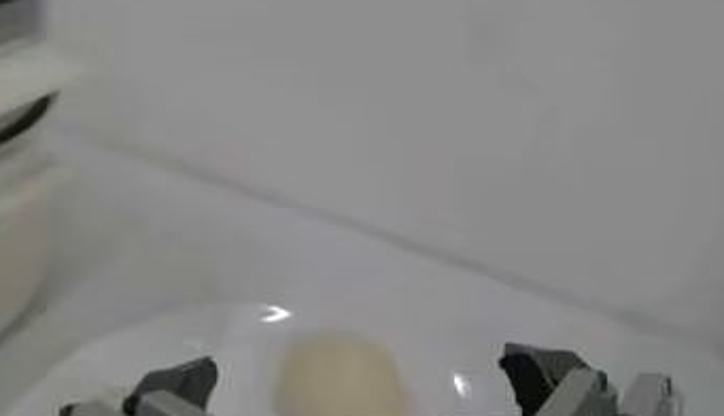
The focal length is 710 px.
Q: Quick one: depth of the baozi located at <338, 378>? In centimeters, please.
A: 43 centimeters
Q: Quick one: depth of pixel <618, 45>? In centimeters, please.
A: 52 centimeters
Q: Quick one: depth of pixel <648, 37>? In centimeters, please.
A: 51 centimeters
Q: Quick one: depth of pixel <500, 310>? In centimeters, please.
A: 59 centimeters
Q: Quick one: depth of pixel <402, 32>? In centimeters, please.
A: 56 centimeters
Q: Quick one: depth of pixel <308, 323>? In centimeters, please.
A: 51 centimeters
